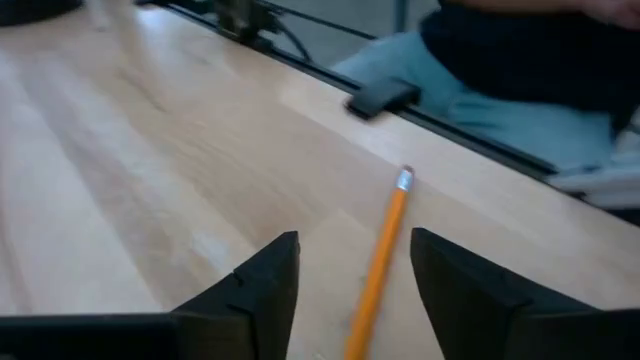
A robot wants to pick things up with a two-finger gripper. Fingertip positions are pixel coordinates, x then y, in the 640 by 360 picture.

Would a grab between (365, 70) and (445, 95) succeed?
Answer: No

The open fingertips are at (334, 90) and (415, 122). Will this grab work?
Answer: Yes

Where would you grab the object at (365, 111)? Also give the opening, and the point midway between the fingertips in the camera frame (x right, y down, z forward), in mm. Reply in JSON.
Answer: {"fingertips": [[356, 86], [411, 111]], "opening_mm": 53, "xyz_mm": [45, -64, 245]}

